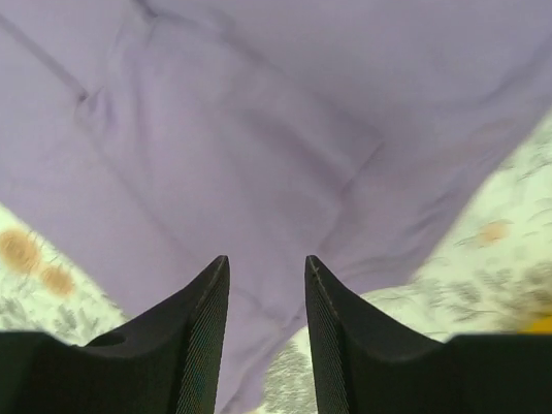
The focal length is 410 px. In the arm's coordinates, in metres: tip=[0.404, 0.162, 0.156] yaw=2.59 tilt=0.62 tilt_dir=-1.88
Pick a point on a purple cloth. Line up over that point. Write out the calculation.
Purple cloth: at (424, 65)
Going straight down, the gripper lands at: (303, 186)
Error right in the picture ~ 0.073 m
Error up in the picture ~ 0.079 m
Picture right, in the arm's axes = (cos(yaw), sin(yaw)) = (cos(2.59), sin(2.59)) = (-0.852, 0.524)
Picture up, in the arm's axes = (-sin(yaw), cos(yaw)) = (-0.524, -0.852)
Move = error right * picture right + error up * picture up = 0.073 * (-0.852, 0.524) + 0.079 * (-0.524, -0.852) = (-0.104, -0.029) m
Target = tip + move = (0.404, 0.162) + (-0.104, -0.029) = (0.300, 0.133) m
Length of the move = sqrt((-0.104)**2 + (-0.029)**2) = 0.108 m
Lined up before the move (within 0.02 m)? 0.108 >= 0.02, so no
